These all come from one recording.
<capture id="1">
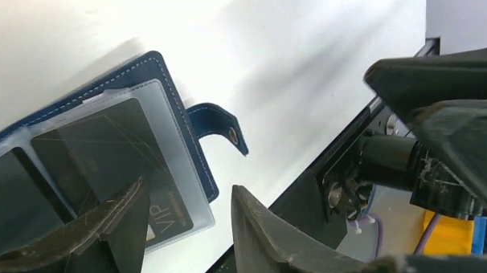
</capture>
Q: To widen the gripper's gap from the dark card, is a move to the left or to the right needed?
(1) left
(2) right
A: (2) right
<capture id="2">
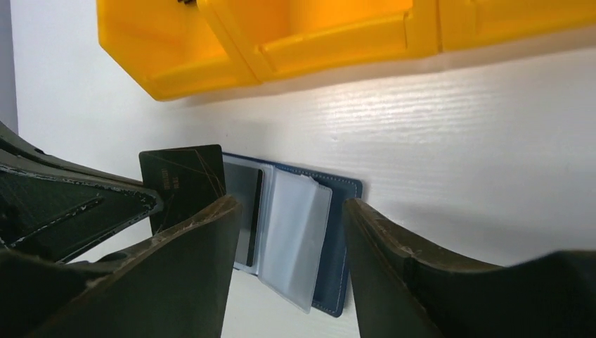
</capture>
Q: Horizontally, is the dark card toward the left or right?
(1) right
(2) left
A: (2) left
